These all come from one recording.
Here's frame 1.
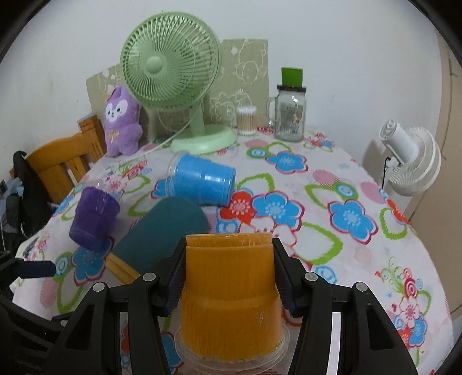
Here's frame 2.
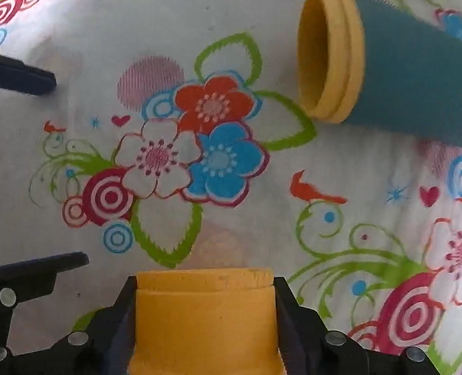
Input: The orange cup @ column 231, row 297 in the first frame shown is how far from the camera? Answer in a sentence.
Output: Looking through the camera, the orange cup @ column 231, row 297 in the first frame shown is about 8.0 cm away.
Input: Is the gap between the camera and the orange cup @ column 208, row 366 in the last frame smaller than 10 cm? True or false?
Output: True
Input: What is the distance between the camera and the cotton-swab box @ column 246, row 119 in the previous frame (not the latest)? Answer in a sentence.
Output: From the lens, the cotton-swab box @ column 246, row 119 in the previous frame (not the latest) is about 43.7 cm away.
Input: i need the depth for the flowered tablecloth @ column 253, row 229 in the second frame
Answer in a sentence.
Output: In camera coordinates, the flowered tablecloth @ column 253, row 229 in the second frame has a depth of 13.6 cm.
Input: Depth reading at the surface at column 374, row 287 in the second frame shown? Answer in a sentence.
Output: The depth at the surface at column 374, row 287 in the second frame shown is 13.3 cm.
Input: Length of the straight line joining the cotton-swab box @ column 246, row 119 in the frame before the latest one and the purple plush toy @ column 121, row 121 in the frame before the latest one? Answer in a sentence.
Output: The real-world distance between the cotton-swab box @ column 246, row 119 in the frame before the latest one and the purple plush toy @ column 121, row 121 in the frame before the latest one is approximately 34.5 cm.
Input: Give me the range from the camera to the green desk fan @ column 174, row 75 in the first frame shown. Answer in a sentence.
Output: From where the picture was taken, the green desk fan @ column 174, row 75 in the first frame shown is about 24.4 cm away.
